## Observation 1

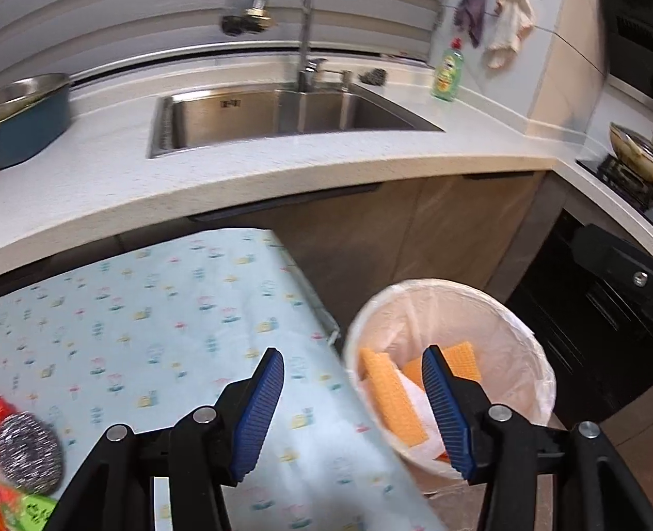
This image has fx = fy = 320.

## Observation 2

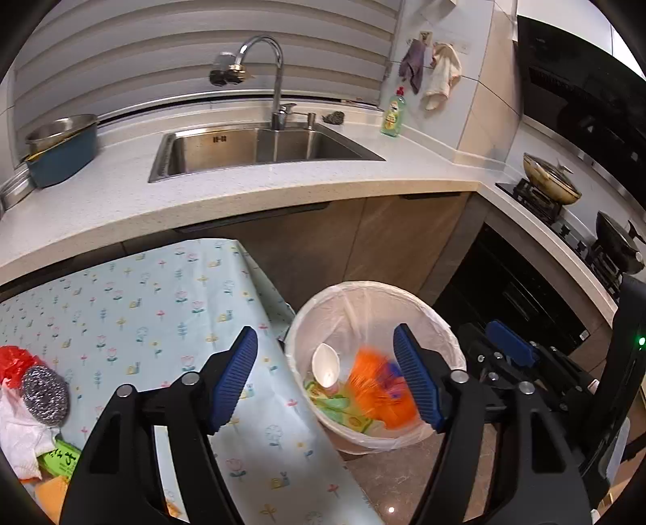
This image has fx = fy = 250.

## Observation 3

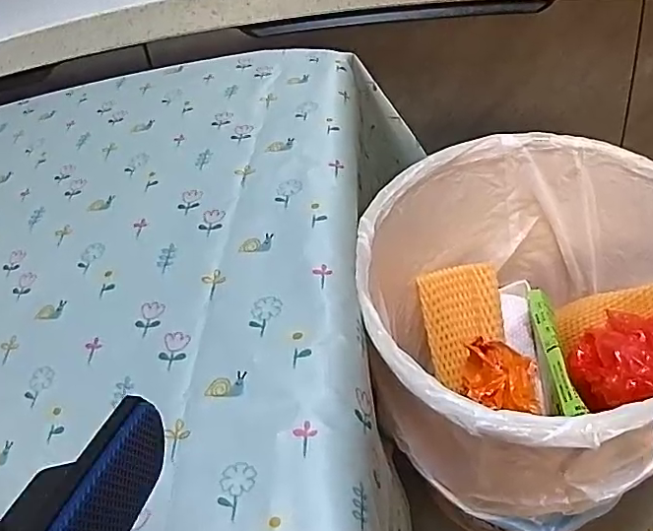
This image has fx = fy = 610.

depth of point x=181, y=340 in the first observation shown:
273 millimetres.
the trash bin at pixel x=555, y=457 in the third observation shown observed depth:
284 millimetres.
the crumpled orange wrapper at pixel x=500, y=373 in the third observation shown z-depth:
398 millimetres.
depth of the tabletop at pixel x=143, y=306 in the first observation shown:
296 millimetres.
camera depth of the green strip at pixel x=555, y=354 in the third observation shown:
405 millimetres.
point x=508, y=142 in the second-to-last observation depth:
909 millimetres.
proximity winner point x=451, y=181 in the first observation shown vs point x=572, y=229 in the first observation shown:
Point x=451, y=181 in the first observation shown.
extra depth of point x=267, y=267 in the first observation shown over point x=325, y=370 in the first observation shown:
87 millimetres.
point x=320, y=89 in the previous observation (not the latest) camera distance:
854 millimetres.
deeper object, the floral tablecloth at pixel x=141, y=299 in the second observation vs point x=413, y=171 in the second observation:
Point x=413, y=171 in the second observation.
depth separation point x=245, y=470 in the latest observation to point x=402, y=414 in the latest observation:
87 millimetres.
